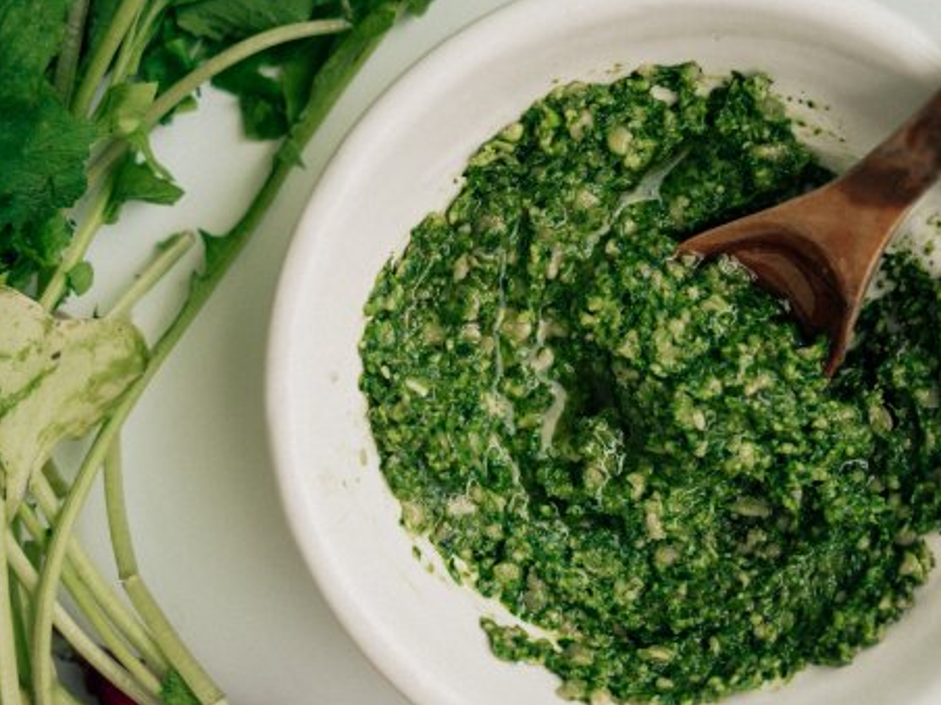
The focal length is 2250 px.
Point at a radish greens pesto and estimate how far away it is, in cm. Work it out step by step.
Location: (660, 402)
Edges: (479, 152), (848, 658)
Apparent size = sqrt((848 - 479)^2 + (658 - 152)^2) = 626 px
Real size ≈ 12.5 cm
Distance from the camera = focal length * real size / apparent size = 2250 * 12.5 / 626 = 44.9 cm
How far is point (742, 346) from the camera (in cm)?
44.1
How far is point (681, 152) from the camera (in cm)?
45.1
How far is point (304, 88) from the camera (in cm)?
45.6
